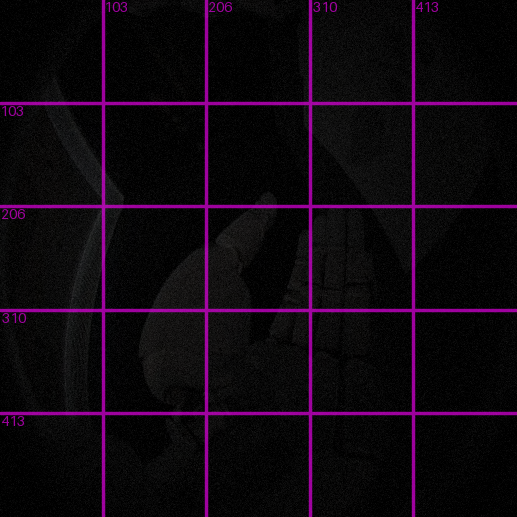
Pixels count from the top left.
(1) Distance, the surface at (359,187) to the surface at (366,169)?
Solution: 3.6 cm
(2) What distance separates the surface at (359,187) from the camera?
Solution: 21.2 cm
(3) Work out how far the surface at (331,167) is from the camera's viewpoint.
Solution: 29.5 cm
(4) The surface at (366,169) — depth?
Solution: 17.9 cm
